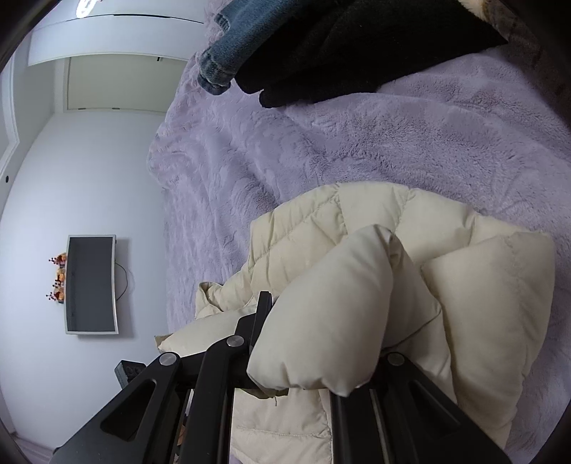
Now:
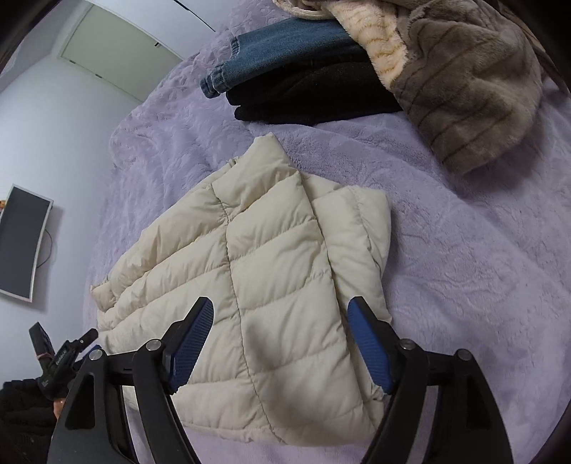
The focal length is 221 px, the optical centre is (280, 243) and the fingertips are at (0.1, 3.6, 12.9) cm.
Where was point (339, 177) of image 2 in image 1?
[461, 186]
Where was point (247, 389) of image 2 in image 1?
out of view
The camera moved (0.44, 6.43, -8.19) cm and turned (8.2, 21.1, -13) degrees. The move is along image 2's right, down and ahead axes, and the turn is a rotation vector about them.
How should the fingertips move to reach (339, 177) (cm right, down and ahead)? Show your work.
In image 1: (461, 186)
Lens distortion: noticeable, but triangulation still works here
Corrected for the turn = (461, 186) rotated by (-8.2, -21.1, 13) degrees = (355, 252)
Disparity in y = 252 - 177 = 75 px
Pixels from centre = 252 - 243 = 9 px
Depth = (focal length · move down - pixels from centre · move ahead) / disparity = (221 · 6.43 - 9 · (-8.19)) / 75 = (1421.03 - (-73.71)) / 75 = 1494.74 / 75 = 19.9 cm
Right of the camera ≈ 5.6 cm
Down from the camera ≈ -6.3 cm
From the fingertips = (right, down, depth) - fingertips = (5.6, -6.3, 19.9) - (0.1, 3.6, 12.9) = (5.5, -9.9, 7.0) cm
If I closed now, would that point be between the fingertips? no
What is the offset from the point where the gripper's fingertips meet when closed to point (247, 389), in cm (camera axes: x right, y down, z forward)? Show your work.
In image 1: out of view, so can't triangulate
Estimated depth ≈ 12.9 cm
Right of the camera ≈ -2.3 cm
Down from the camera ≈ 10.3 cm
From the fingertips = (right, down, depth) - fingertips = (-2.3, 10.3, 12.9) - (0.1, 3.6, 12.9) = (-2.4, 6.7, 0.0) cm
If I closed now, would that point be between the fingertips? no
